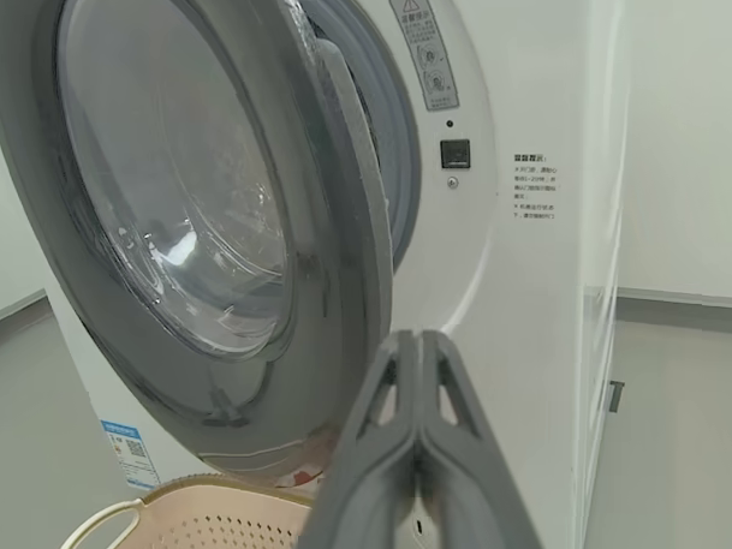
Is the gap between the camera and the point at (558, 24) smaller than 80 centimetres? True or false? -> true
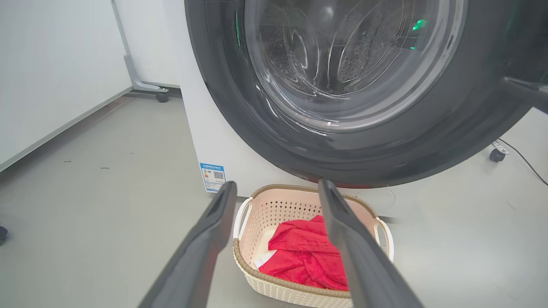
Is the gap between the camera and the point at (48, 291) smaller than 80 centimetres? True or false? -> true
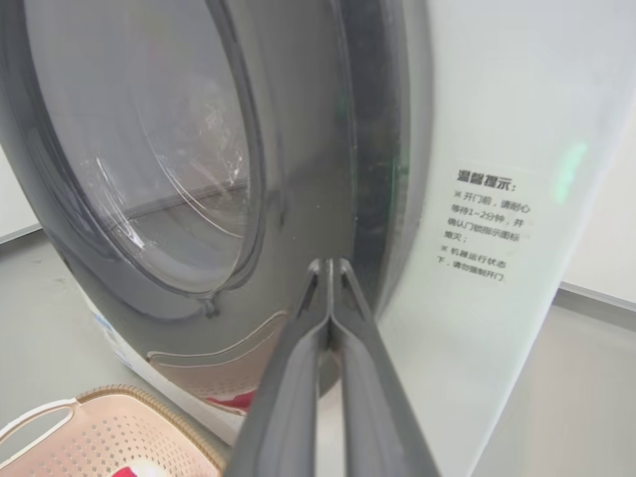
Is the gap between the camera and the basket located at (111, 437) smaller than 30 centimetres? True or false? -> false
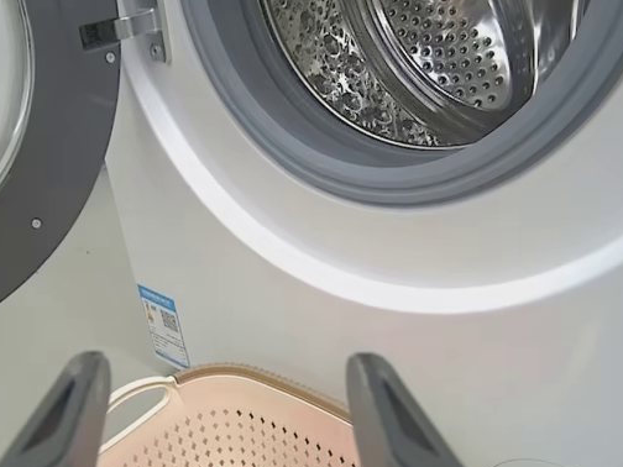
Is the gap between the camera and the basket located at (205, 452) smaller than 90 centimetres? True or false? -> true
